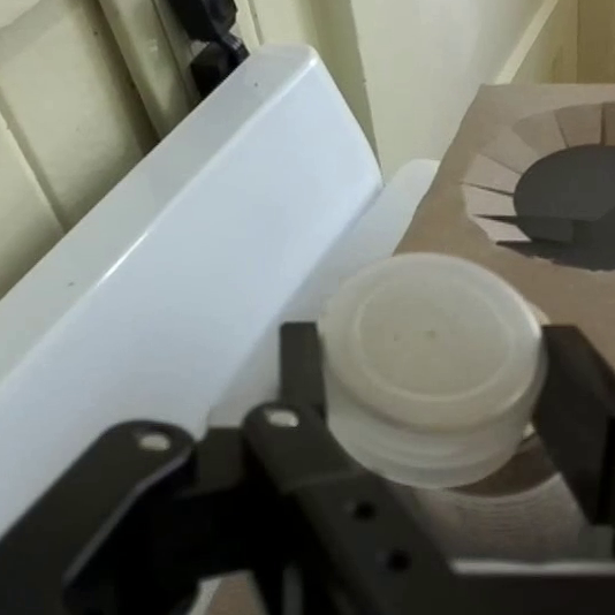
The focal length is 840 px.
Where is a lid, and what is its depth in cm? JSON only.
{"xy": [432, 355], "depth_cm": 16.2}
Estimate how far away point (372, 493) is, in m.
0.099
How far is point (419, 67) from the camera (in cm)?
60.1
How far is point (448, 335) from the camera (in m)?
0.164
